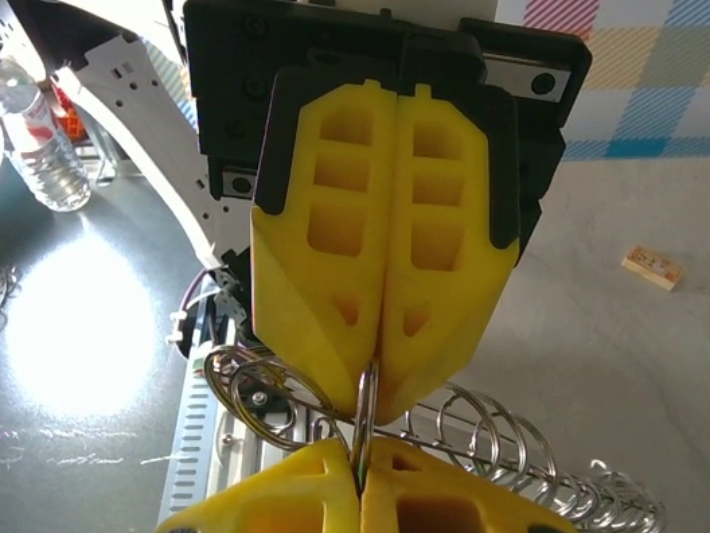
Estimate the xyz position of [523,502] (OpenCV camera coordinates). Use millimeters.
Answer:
(22, 31, 68)

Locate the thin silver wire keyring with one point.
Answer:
(494, 439)

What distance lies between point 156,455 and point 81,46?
36.6 centimetres

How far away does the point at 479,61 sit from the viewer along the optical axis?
4.67 inches

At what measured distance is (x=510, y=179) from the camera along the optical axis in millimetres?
105

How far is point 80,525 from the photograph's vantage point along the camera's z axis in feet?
1.532

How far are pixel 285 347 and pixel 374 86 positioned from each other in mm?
58

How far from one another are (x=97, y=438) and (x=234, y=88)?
494mm

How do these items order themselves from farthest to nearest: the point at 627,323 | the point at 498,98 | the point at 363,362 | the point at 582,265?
the point at 582,265, the point at 627,323, the point at 498,98, the point at 363,362

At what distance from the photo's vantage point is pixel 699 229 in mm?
662

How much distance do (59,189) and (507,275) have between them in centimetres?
72.0

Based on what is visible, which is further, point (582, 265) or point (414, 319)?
point (582, 265)

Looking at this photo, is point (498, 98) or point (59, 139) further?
point (59, 139)

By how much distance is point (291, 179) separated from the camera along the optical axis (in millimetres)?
99

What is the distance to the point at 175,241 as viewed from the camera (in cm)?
67.1

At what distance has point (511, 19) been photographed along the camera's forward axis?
0.639 m

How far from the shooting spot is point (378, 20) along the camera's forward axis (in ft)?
0.416

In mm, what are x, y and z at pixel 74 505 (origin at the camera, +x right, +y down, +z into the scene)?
(-258, 220, 477)
